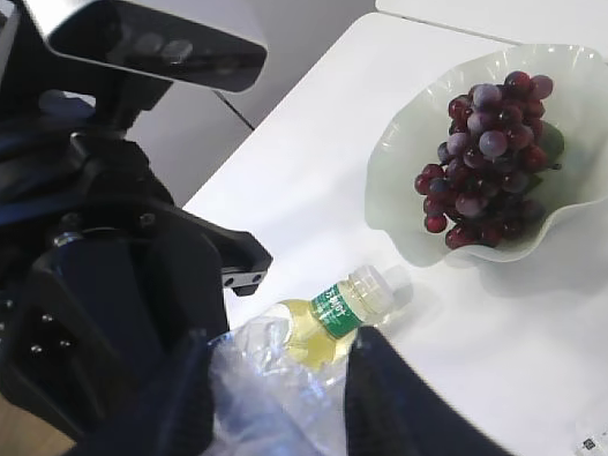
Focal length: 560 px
**Question:** Which one is deeper in the image, point (21, 154) or point (367, 369)? Reply in plain English.
**Answer:** It would be point (21, 154).

**Question:** How far into the scene is point (342, 197), counting from the camera? Reply in plain English.
**Answer:** Looks like 62.4 cm.

**Question:** Estimate depth: point (36, 339). Reply in plain English.
**Answer:** Maybe 16.2 cm.

